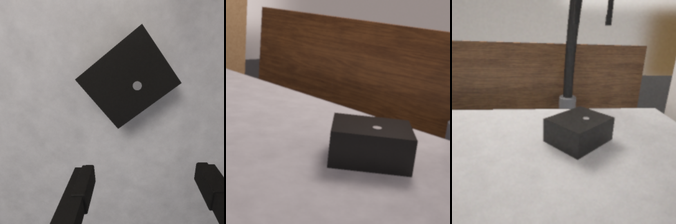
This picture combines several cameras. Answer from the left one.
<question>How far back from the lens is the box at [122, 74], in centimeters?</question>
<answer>37.7 centimeters</answer>
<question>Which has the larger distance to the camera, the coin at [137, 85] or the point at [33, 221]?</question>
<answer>the point at [33, 221]</answer>
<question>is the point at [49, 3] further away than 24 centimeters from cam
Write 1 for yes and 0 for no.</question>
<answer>1</answer>
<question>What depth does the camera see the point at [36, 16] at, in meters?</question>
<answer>0.437 meters</answer>
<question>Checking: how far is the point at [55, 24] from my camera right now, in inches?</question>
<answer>17.2 inches</answer>
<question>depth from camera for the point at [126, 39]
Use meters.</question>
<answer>0.354 meters</answer>
